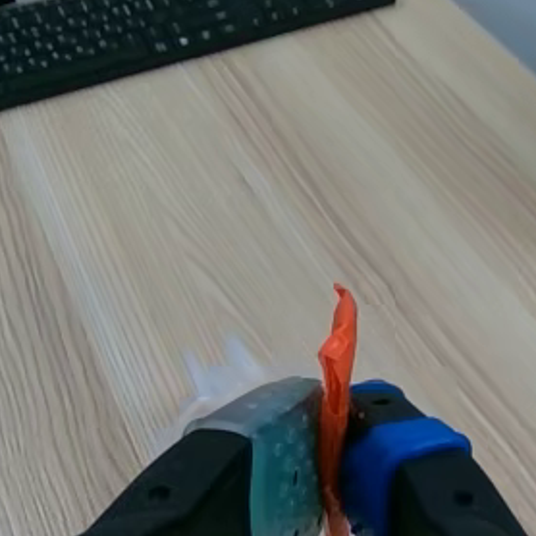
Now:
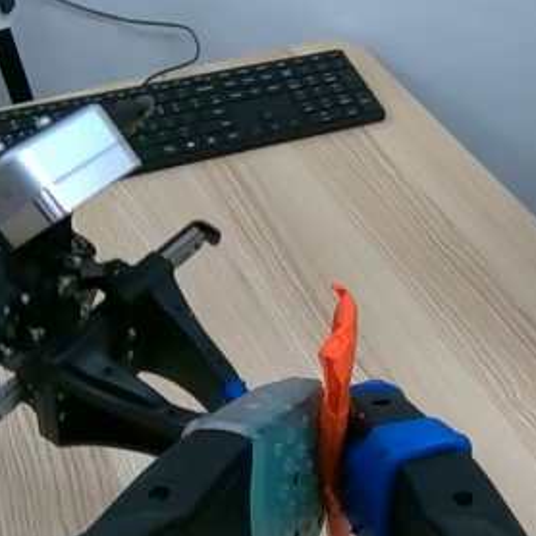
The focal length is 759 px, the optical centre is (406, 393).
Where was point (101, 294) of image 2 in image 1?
moved
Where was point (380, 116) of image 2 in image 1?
out of view
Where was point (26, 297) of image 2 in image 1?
moved
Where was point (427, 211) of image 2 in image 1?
[445, 100]
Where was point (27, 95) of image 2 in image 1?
[10, 0]
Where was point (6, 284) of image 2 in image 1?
moved
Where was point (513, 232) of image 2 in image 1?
out of view
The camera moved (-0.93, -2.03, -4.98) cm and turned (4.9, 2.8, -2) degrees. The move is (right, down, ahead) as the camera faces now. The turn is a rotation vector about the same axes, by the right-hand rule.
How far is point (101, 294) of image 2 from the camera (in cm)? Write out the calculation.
Same point in image 1: it moved, so can't triangulate
Depth by eye ~ 33.2 cm
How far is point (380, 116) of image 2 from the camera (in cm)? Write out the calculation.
Same point in image 1: out of view, so can't triangulate
Depth by eye ~ 75.0 cm
